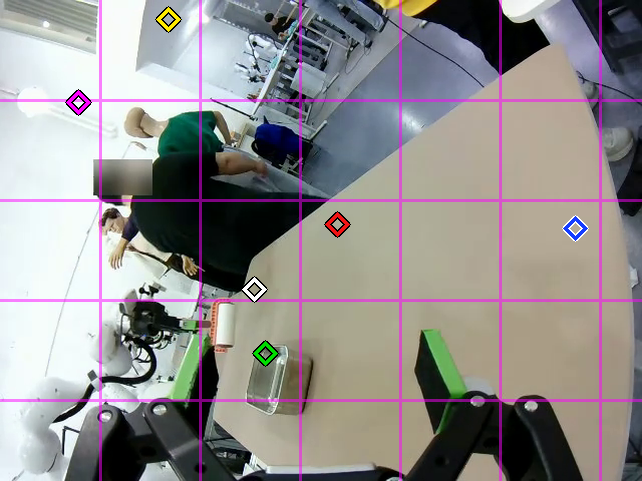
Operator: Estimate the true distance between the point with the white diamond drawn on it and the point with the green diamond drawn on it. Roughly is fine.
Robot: Around 16 inches
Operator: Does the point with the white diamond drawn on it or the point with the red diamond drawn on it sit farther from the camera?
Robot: The point with the white diamond drawn on it
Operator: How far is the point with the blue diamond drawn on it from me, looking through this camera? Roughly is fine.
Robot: Around 11 inches
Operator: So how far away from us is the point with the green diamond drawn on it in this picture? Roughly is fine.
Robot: Around 29 inches
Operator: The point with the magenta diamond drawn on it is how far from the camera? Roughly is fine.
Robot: Around 149 inches
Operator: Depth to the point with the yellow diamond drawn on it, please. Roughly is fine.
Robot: Around 127 inches
